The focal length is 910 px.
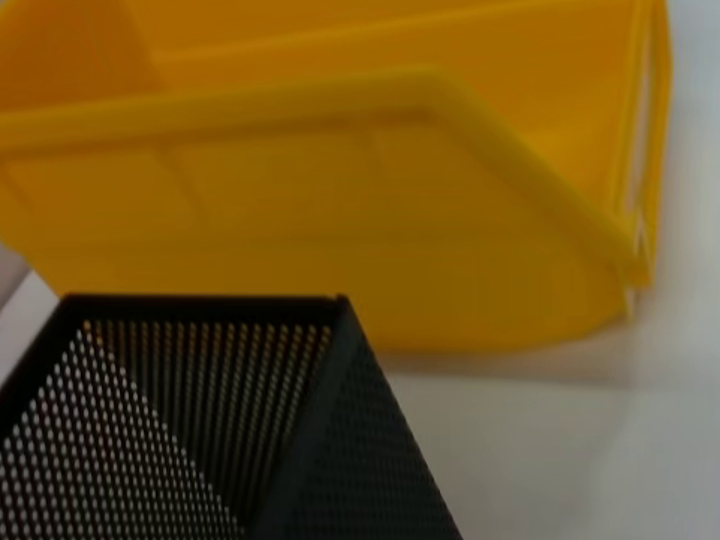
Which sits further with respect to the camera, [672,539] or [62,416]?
[672,539]

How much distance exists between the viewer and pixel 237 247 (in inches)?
10.73

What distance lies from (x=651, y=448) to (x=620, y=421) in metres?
0.012

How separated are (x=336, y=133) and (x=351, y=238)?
0.135 feet

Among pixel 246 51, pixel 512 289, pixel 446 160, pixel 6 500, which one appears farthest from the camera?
pixel 246 51

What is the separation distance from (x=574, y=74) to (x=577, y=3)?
0.026m

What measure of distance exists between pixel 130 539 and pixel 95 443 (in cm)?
2.5

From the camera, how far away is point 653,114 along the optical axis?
302 millimetres

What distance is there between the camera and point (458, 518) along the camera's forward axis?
0.846ft

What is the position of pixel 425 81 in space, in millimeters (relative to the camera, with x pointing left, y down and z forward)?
(-15, -42, 202)

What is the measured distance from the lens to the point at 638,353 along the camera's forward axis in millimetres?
278

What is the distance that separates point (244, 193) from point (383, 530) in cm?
10.7

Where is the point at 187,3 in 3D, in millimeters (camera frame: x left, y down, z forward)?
(67, -104, 354)

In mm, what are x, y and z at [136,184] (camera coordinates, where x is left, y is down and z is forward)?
(64, -24, 260)

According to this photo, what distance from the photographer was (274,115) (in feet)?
0.734

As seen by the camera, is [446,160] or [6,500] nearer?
[6,500]

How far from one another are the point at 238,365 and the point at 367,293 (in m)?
0.085

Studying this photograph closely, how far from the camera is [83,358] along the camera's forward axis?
0.204 m

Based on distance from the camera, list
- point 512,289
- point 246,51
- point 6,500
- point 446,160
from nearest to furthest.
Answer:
point 6,500, point 446,160, point 512,289, point 246,51

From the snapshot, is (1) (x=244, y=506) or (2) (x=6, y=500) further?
(1) (x=244, y=506)

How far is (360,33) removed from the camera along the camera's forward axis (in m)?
0.345

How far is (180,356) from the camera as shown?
20.2 centimetres

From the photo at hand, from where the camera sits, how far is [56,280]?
313mm
